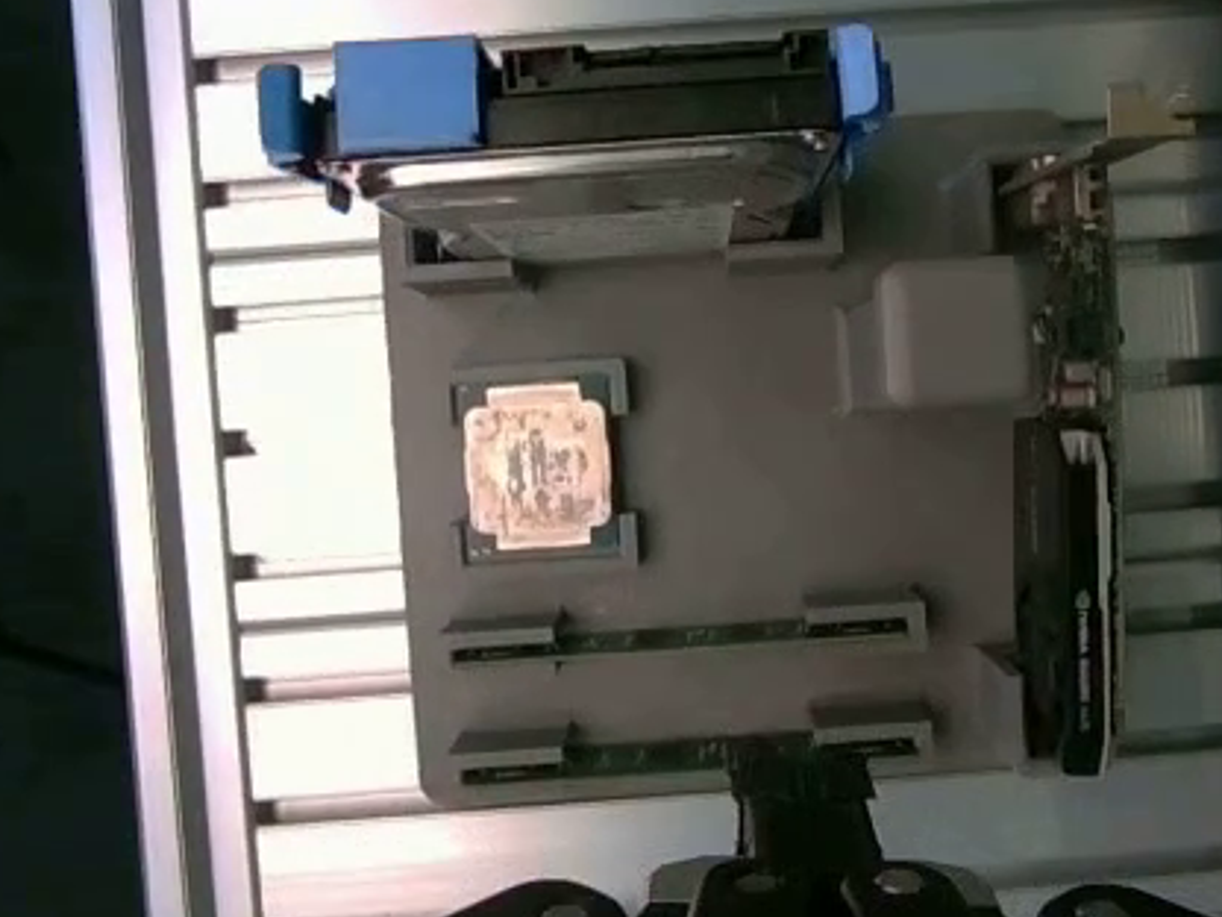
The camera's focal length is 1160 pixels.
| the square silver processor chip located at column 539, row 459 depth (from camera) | 34.9 centimeters |
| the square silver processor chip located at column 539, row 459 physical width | 4.3 centimeters |
